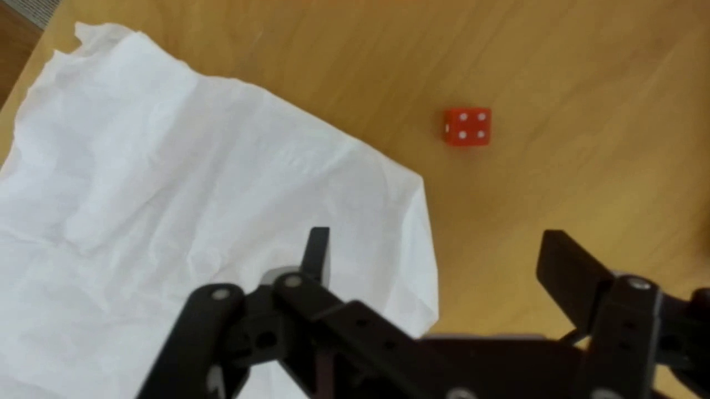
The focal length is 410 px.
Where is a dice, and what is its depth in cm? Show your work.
Position in the image: (467, 127)
Endpoints: (444, 127), (490, 127)
Apparent size = 490 − 444 = 46 px
Real size ≈ 1.8 cm
Depth = focal length × real size / apparent size = 410 × 1.8 / 46 = 16.0 cm
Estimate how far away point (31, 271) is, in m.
0.18
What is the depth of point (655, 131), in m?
0.18
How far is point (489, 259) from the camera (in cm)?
19.2
